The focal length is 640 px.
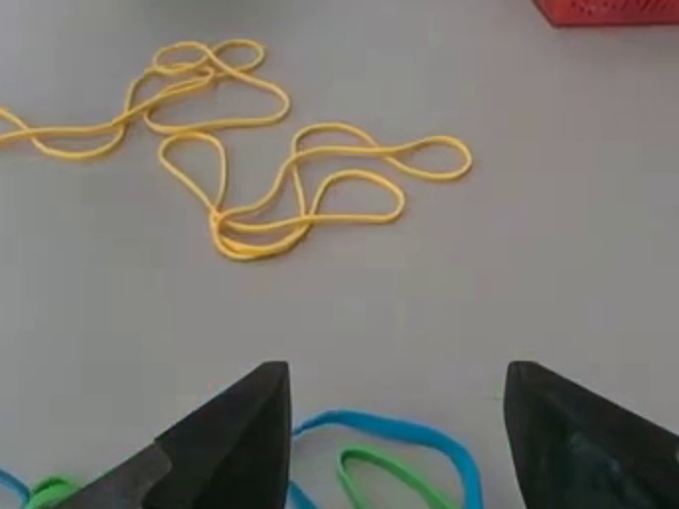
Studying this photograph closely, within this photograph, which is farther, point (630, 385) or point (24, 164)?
point (24, 164)

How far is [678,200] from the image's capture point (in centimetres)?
29.9

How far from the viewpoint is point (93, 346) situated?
8.62 inches

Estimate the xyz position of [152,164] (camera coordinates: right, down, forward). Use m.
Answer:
(-0.083, -0.040, 0.285)

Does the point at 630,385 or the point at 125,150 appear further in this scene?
the point at 125,150

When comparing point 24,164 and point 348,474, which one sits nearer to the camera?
point 348,474

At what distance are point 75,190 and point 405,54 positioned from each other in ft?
0.642

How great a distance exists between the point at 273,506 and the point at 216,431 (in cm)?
1.9

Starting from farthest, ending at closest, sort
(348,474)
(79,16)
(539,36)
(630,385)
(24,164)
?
(539,36) > (79,16) > (24,164) > (630,385) > (348,474)

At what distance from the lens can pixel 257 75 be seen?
33.8 cm

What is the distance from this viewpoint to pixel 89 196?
10.56 inches

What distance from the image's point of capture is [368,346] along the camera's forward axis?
0.228 metres

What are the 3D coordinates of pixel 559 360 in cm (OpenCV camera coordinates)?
(8.0, 3.9, 23.1)

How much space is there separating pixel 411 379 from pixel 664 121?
22.4cm

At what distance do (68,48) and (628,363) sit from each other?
12.23 inches

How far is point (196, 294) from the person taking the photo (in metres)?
0.238

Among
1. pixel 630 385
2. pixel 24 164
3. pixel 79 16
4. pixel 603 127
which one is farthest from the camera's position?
pixel 79 16

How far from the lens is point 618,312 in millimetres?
249

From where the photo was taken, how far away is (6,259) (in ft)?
0.793

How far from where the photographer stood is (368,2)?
15.84 inches

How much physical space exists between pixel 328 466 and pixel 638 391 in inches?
4.51

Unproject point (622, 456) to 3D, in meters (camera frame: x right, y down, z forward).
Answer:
(0.031, 0.022, 0.070)
